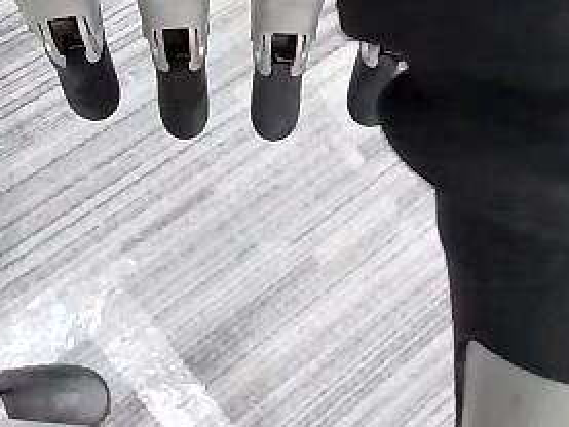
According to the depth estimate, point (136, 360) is 21.4 inches from the camera.
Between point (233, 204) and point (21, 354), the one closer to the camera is point (21, 354).
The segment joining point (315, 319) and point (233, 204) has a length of 5.4 inches.
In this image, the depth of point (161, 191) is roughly 22.9 inches.
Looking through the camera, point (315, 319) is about 23.7 inches away.
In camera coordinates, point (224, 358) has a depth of 22.4 inches.
